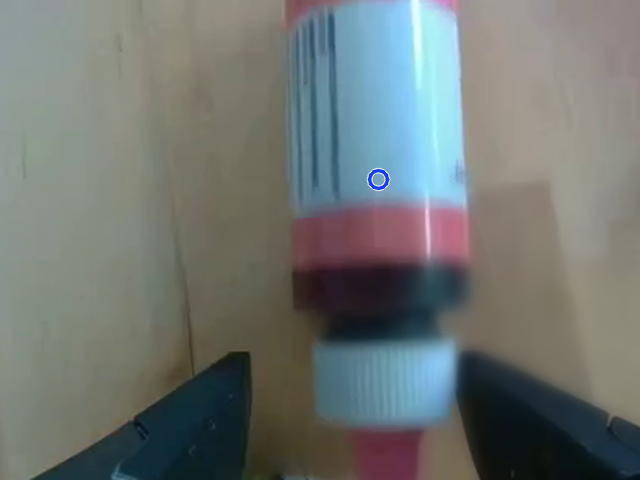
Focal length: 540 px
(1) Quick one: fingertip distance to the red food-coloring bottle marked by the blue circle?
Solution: ~4.2 cm
